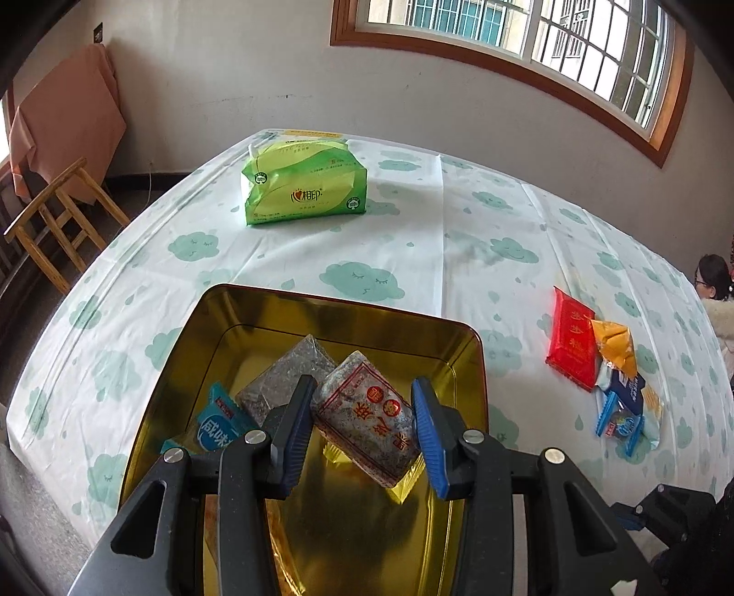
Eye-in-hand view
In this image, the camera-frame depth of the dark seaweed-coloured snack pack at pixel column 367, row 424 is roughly 11 centimeters.
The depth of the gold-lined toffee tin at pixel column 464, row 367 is 17 centimeters.
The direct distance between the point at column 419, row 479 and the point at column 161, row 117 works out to 199 centimeters.
